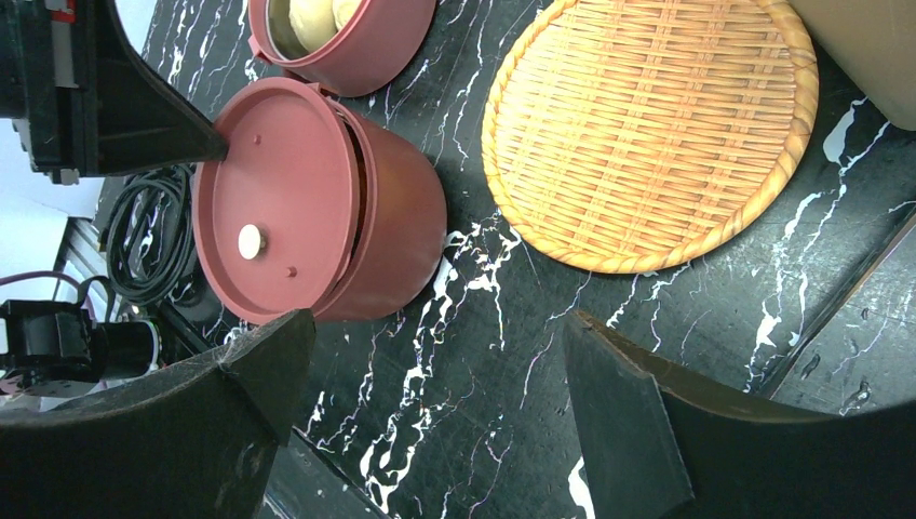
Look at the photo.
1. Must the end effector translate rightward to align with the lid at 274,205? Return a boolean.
false
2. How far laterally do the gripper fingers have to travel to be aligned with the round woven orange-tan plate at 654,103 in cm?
12.2 centimeters right
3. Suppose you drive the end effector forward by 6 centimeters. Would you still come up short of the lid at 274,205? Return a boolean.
true
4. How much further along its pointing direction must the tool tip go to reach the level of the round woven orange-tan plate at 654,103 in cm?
about 15.9 centimeters
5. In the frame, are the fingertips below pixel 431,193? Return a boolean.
true
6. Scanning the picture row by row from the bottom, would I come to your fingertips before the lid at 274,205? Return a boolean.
true
